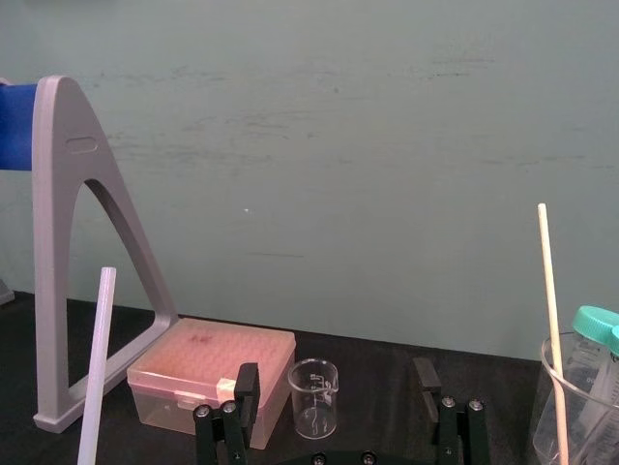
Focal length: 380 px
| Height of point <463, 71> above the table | 11.0 in. |
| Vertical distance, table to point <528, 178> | 5.0 in. |
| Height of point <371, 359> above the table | 0.0 in. |
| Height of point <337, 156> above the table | 6.1 in. |
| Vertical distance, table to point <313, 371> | 1.5 in. |
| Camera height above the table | 9.8 in. |
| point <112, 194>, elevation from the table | 6.8 in. |
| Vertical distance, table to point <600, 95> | 9.5 in. |
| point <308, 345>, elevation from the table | 0.0 in. |
